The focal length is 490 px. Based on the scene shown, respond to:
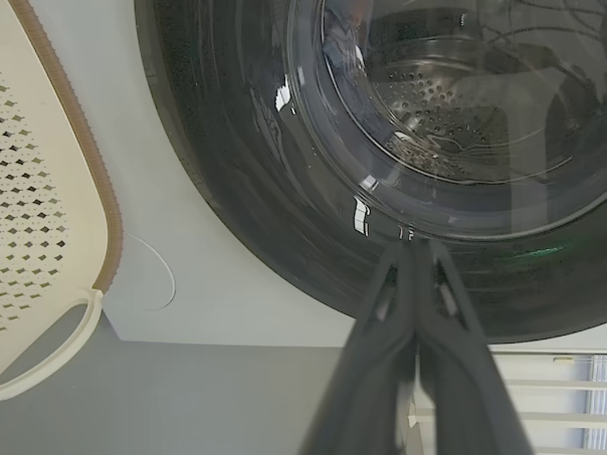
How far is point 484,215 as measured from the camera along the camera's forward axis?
0.40 meters

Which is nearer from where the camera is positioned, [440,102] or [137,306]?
[440,102]

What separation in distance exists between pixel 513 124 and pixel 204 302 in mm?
355

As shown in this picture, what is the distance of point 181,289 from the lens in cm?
54.7

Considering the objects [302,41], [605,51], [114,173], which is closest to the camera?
[605,51]

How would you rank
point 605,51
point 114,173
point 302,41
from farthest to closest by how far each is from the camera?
1. point 114,173
2. point 302,41
3. point 605,51

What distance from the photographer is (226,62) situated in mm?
350

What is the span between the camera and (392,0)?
34.1 centimetres

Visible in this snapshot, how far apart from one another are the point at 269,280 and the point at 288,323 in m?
0.06

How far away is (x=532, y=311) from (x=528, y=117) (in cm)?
15.8

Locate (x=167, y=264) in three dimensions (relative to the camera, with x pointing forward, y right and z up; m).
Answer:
(0.532, -0.129, -0.034)

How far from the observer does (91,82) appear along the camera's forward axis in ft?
1.41

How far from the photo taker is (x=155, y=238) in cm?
51.5

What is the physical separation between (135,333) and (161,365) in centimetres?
12.4

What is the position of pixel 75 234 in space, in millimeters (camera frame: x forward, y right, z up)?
(468, -186, -4)

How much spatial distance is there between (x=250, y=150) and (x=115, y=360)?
39.4 cm

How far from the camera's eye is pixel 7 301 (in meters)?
0.45

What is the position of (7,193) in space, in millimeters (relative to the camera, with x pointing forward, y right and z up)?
(472, -242, 31)

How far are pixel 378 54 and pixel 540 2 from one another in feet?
0.41

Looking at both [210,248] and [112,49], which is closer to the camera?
[112,49]

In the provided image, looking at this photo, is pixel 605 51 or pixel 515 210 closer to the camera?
pixel 605 51

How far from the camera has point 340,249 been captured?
0.41 meters

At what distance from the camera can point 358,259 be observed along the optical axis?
0.41 meters
